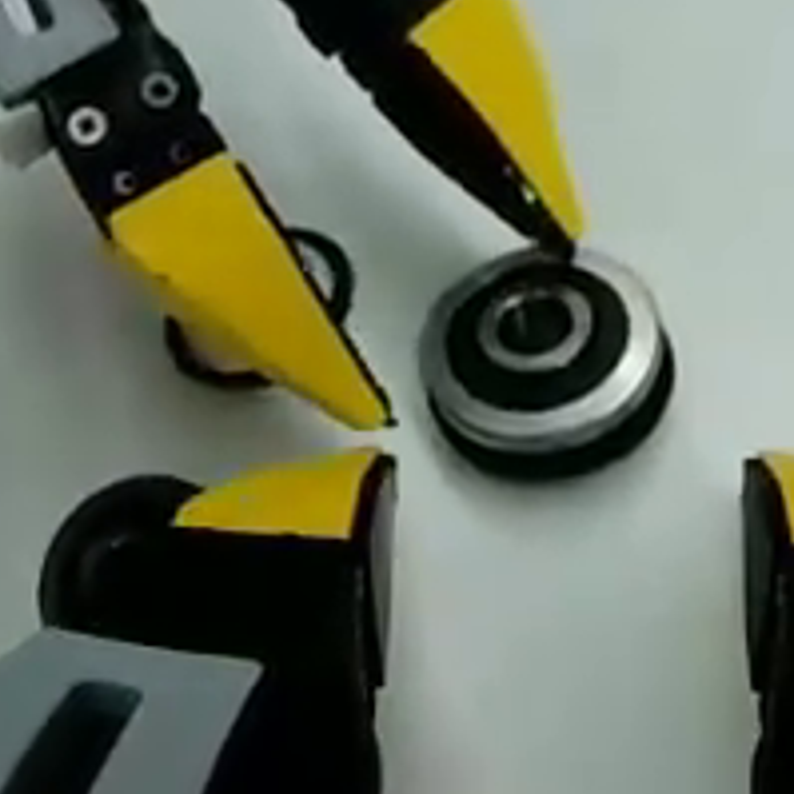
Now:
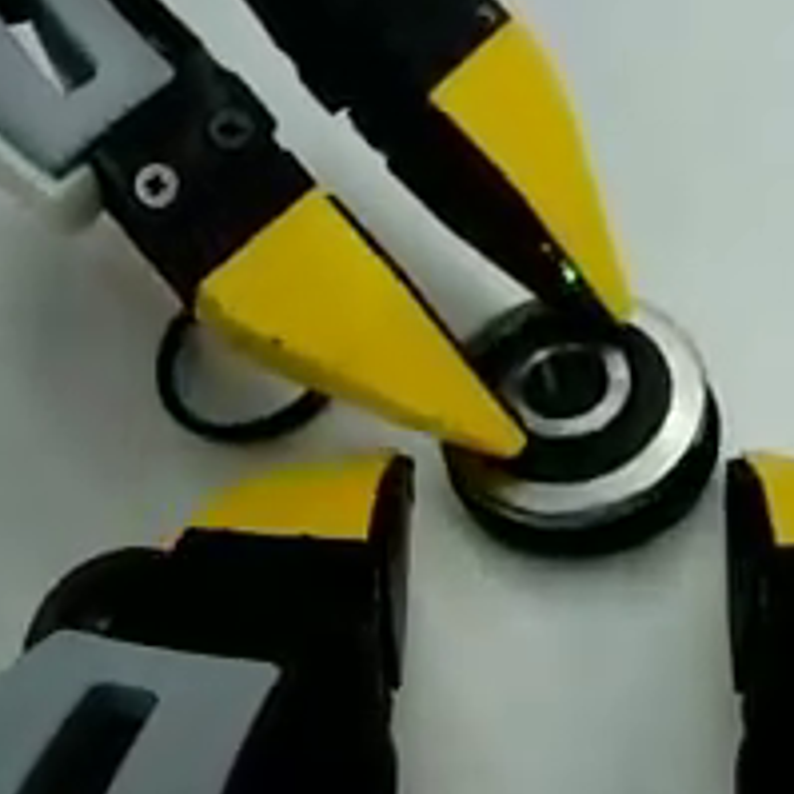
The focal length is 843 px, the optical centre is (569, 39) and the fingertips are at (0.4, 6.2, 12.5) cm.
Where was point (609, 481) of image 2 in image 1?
[569, 410]
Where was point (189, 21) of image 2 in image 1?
out of view
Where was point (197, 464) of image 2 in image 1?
[198, 420]
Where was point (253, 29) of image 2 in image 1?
out of view
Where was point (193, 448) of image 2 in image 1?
[196, 400]
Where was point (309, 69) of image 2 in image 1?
[305, 16]
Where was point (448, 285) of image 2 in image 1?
[427, 226]
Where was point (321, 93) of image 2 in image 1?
[315, 38]
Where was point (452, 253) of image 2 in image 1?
[432, 188]
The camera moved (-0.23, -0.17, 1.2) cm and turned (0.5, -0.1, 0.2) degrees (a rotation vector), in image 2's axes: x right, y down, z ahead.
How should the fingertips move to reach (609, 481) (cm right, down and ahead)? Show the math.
Match in image 1: (569, 410)
Lens distortion: too large to triangulate
Estimated depth ≈ 10.7 cm
Right of the camera ≈ 0.6 cm
Down from the camera ≈ 6.2 cm
From the fingertips = (right, down, depth) - fingertips = (0.6, 6.2, 10.7) - (0.4, 6.2, 12.5) = (0.2, 0.0, -1.8) cm
If I closed now, would that point be between the fingertips? yes
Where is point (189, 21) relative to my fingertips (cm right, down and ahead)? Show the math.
Match in image 1: out of view, so can't triangulate
Estimated depth ≈ 27.6 cm
Right of the camera ≈ -13.4 cm
Down from the camera ≈ -0.6 cm
From the fingertips = (right, down, depth) - fingertips = (-13.4, -0.6, 27.6) - (0.4, 6.2, 12.5) = (-13.8, -6.8, 15.1) cm
If I closed now, would that point be between the fingertips? no
